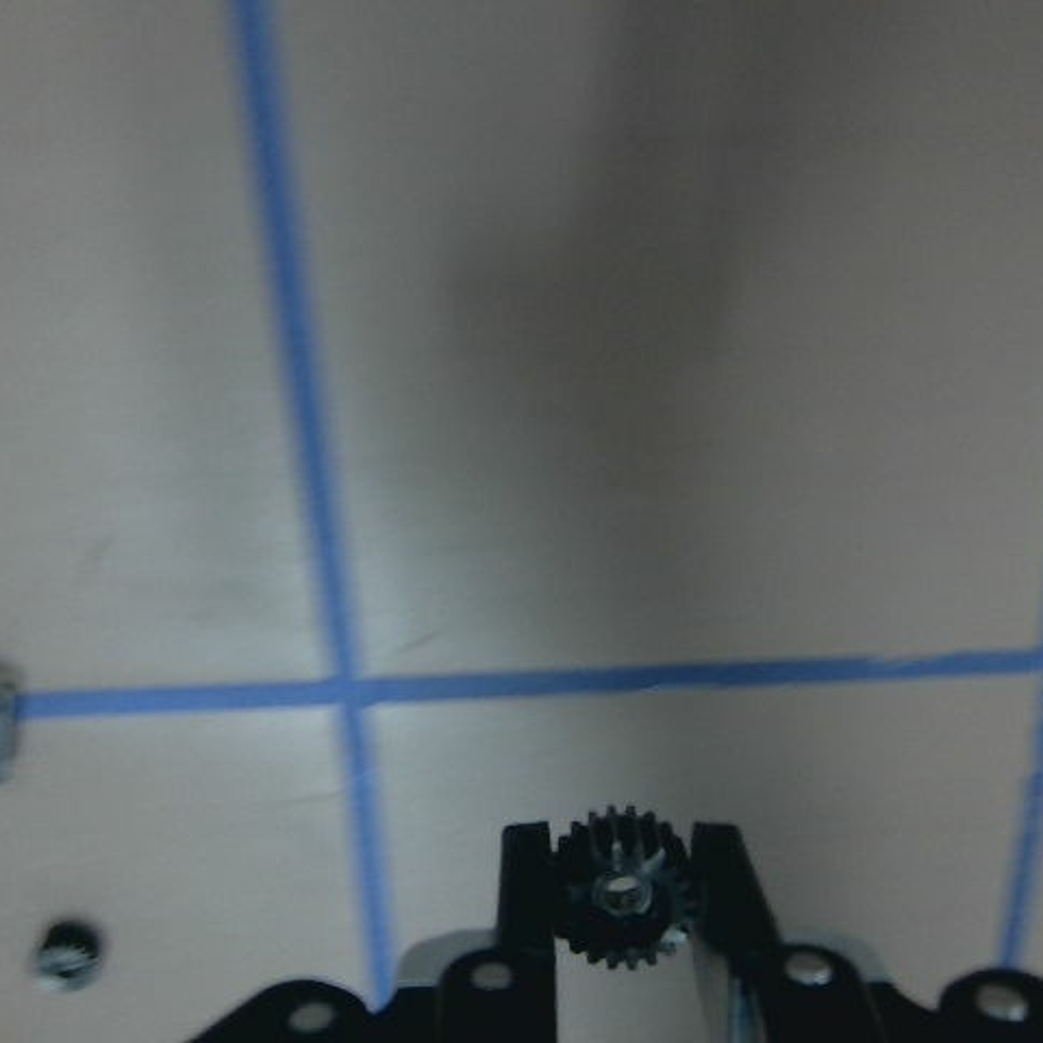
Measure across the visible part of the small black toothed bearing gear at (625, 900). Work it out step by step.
Actual span: about 2.2 cm
Edge pixels: (625, 811), (625, 965)
Apparent span = 965 - 811 = 154 px
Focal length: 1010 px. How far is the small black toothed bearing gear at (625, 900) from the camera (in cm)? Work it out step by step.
Depth = focal length * actual span / apparent span = 1010 * 2.2 / 154 = 14.4 cm
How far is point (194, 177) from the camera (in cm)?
26.8
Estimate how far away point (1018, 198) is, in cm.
28.9
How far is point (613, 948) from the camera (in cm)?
15.0
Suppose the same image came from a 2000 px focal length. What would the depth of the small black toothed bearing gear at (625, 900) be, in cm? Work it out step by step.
Depth = focal length * actual span / apparent span = 2000 * 2.2 / 154 = 28.6 cm
